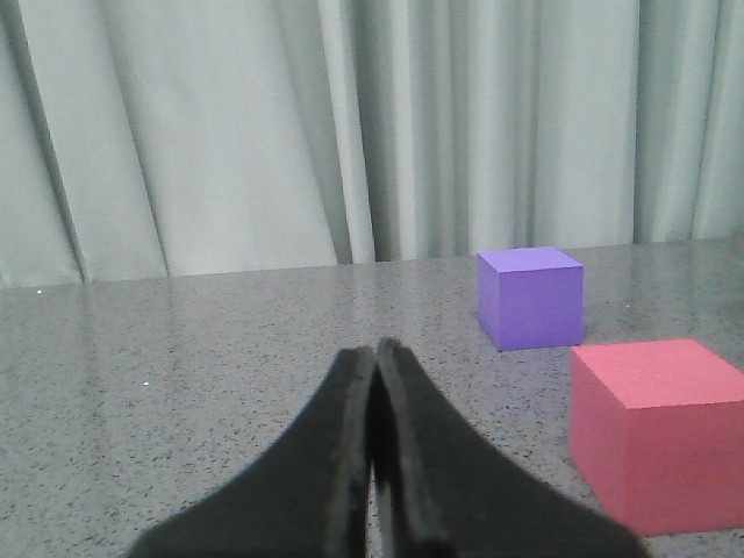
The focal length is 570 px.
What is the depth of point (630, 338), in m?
0.42
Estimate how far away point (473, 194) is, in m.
0.67
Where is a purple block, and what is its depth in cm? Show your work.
Pixel: (530, 287)
Opposite edges: (479, 299), (581, 296)
Size in the image = √((581 - 479)² + (299 - 296)²) = 102 px
Real size ≈ 7.7 cm
Distance = focal length · real size / size in the image = 570 · 7.7 / 102 = 43.0 cm
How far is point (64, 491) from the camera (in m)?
0.29
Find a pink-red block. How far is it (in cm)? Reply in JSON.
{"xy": [657, 406], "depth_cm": 22.0}
